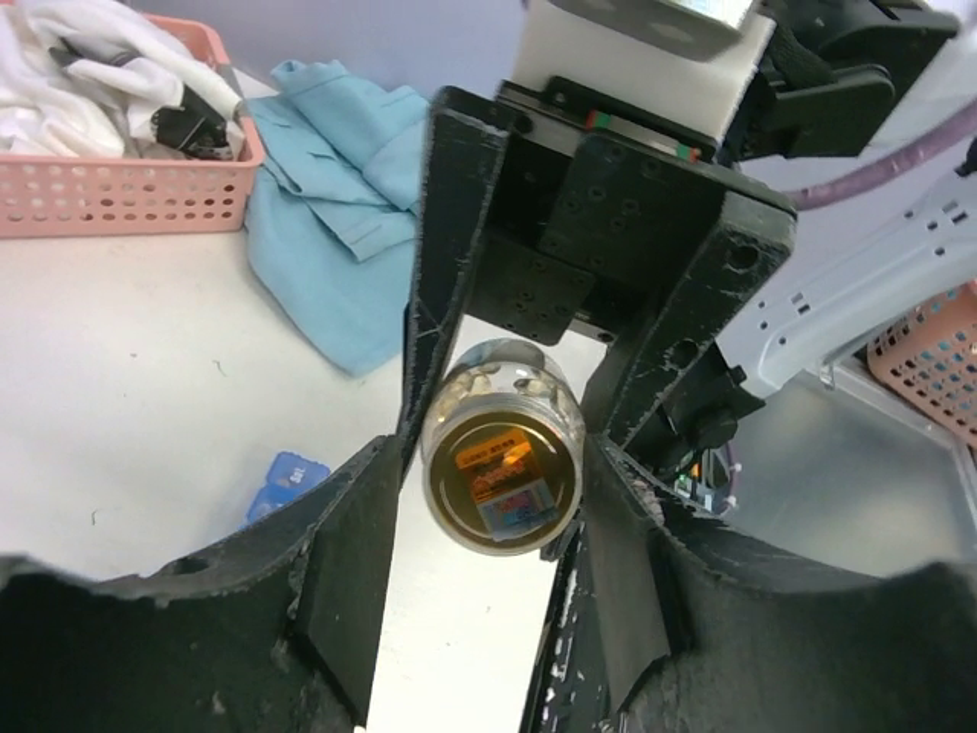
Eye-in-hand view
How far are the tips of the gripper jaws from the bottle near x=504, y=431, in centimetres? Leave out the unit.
0.5
